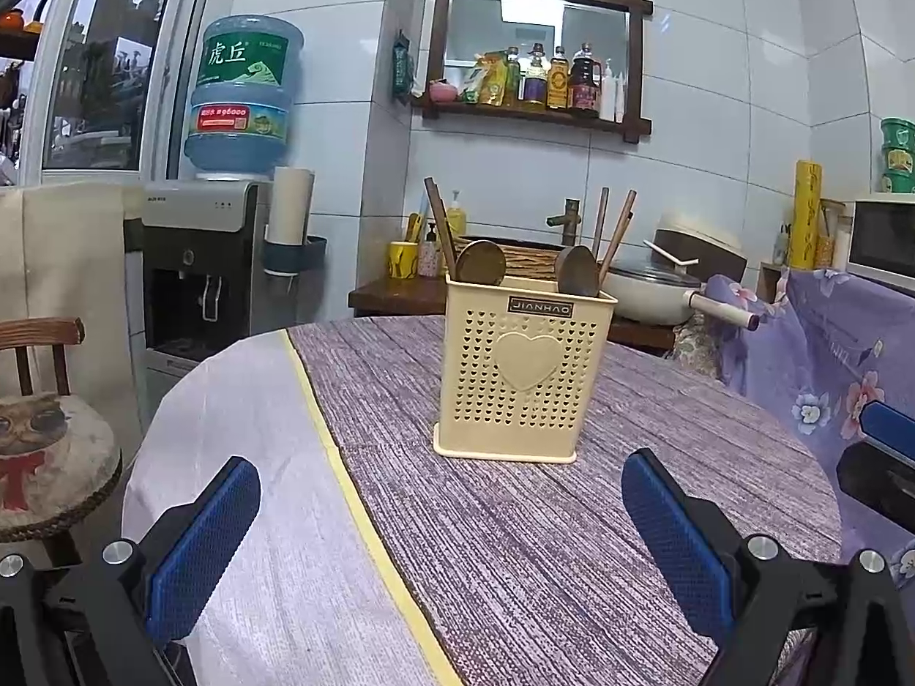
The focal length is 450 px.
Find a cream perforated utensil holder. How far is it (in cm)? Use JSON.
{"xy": [523, 386], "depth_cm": 36.3}
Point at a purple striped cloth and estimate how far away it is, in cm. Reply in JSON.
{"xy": [549, 532], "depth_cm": 28.6}
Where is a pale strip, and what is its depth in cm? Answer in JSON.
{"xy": [268, 410], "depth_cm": 41.7}
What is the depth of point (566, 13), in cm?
119.0
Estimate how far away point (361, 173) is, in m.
1.04
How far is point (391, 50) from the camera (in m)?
1.04
